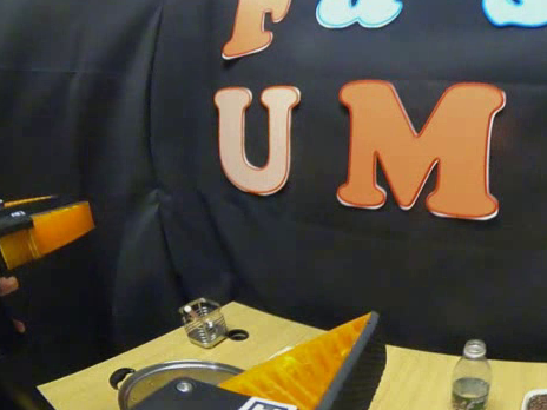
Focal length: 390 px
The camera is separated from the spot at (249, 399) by 0.103 meters.
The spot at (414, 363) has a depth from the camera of 0.698 meters.
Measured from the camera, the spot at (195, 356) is 0.766 meters away.
